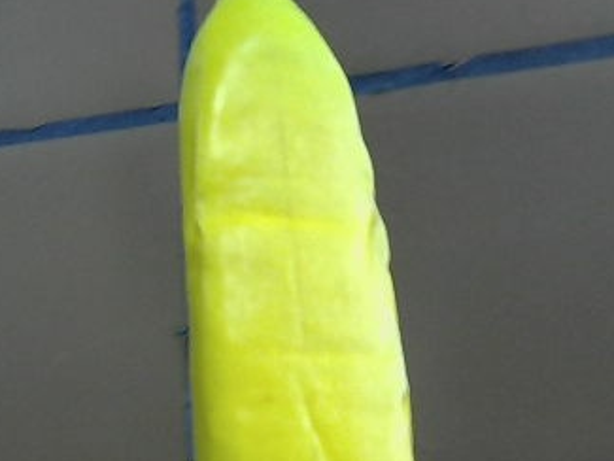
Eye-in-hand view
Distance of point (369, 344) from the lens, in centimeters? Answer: About 12.2 centimeters
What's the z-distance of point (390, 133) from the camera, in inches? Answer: About 15.8 inches
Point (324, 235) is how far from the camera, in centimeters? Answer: About 12.5 centimeters
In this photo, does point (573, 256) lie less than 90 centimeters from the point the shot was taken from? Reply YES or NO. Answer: YES
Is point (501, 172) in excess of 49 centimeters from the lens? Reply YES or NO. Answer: NO
